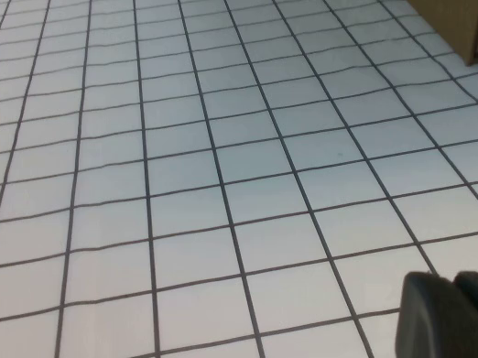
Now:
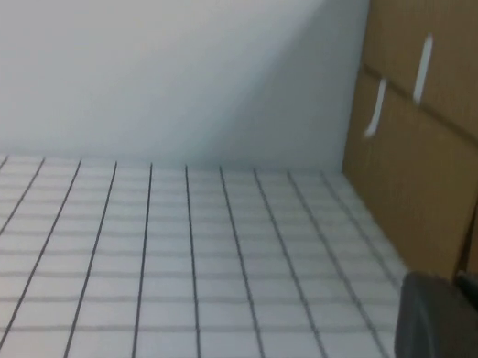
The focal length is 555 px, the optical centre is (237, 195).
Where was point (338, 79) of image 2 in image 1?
out of view
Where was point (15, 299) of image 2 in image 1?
[12, 124]
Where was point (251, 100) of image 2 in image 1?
out of view
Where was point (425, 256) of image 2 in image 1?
[447, 4]
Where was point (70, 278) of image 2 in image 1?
[65, 96]
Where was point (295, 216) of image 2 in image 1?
out of view
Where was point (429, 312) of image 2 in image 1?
on the gripper
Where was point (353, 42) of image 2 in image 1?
out of view
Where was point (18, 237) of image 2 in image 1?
[3, 65]
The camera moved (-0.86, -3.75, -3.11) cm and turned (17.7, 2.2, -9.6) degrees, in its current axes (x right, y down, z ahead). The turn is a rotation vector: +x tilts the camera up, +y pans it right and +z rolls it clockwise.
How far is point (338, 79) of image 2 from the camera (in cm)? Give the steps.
In image 1: out of view, so can't triangulate
Depth ≈ 74.6 cm
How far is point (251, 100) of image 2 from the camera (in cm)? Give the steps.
In image 1: out of view, so can't triangulate
Depth ≈ 75.5 cm
